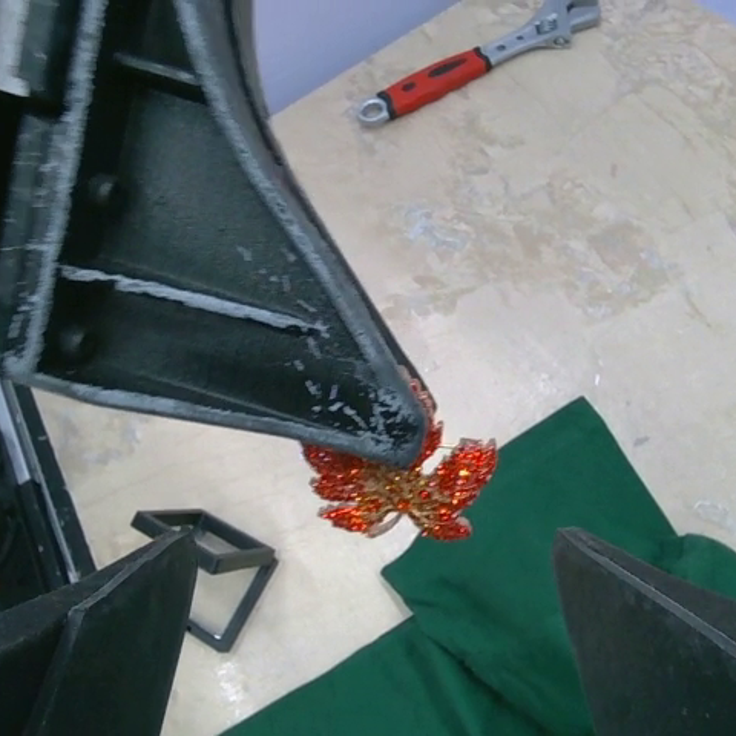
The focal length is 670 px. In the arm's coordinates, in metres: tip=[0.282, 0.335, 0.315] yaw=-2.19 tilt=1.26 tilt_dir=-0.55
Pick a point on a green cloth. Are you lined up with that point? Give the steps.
Green cloth: at (469, 670)
Going straight down, the gripper lands at: (475, 666)
Offset right in the image ≈ -0.004 m
Offset up in the image ≈ -0.002 m
Image right, in the arm's axes = (cos(yaw), sin(yaw)) = (cos(-2.19), sin(-2.19)) = (-0.580, -0.814)
Image up, in the arm's axes = (-sin(yaw), cos(yaw)) = (0.814, -0.580)
Move = offset right × image right + offset up × image up = -0.004 × (-0.580, -0.814) + (-0.002) × (0.814, -0.580) = (0.001, 0.004) m
Target = tip + move = (0.282, 0.335) + (0.001, 0.004) = (0.283, 0.339) m
Distance to move = √(0.001² + 0.004²) = 0.004 m
Lined up (within 0.02 m)? 0.004 < 0.02, so yes
